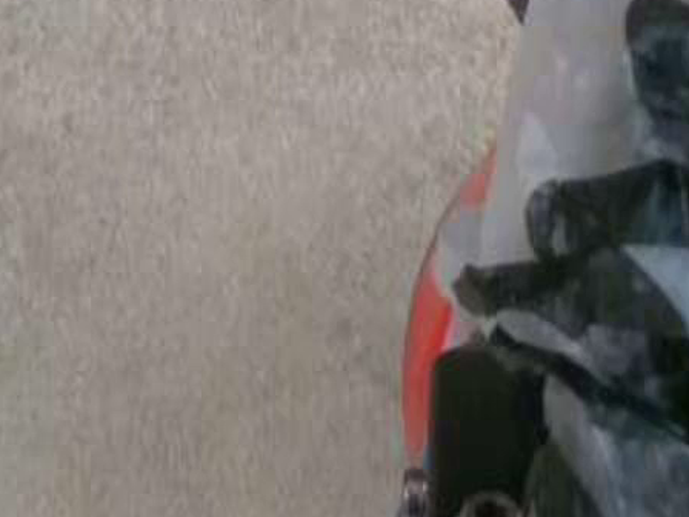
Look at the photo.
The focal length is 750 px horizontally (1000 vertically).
Report the point-to-point distance between the point at (66, 188) and the point at (196, 74). Answer in cm. Answer: 8.4
what is distance of the point at (196, 74) to the camera
Answer in cm. Answer: 45.0
If I'm looking through this camera, how far away is the point at (162, 265) in cm? Answer: 42.0
